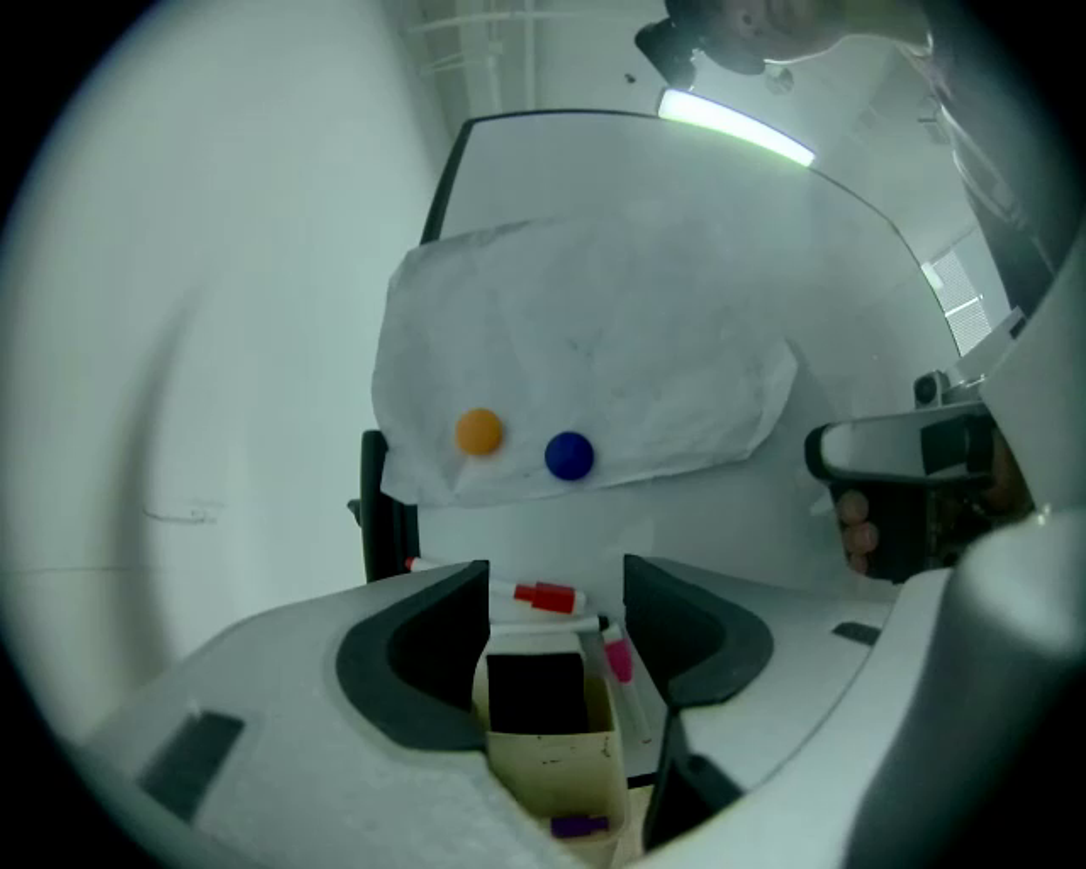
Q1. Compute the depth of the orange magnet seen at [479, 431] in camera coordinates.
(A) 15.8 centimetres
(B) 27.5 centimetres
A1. A

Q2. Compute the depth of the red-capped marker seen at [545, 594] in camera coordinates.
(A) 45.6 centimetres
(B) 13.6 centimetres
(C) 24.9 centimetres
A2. B

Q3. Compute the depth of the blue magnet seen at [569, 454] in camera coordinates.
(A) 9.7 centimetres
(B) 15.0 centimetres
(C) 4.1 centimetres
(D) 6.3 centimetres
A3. B

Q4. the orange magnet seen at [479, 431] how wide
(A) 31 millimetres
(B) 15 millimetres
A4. A

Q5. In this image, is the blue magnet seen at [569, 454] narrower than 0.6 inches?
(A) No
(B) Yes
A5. A

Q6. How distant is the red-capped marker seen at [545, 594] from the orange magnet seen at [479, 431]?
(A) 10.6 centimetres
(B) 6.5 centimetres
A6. A

